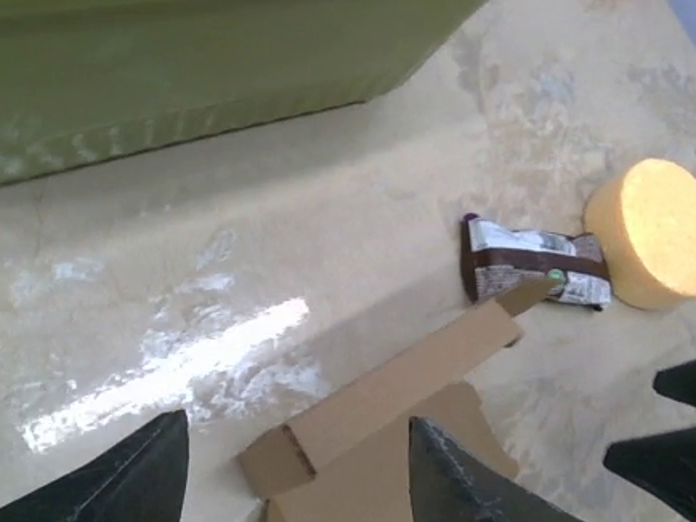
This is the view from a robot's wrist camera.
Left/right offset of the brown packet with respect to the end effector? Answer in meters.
0.119 meters right
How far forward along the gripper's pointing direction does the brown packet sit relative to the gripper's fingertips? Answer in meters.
roughly 0.219 meters
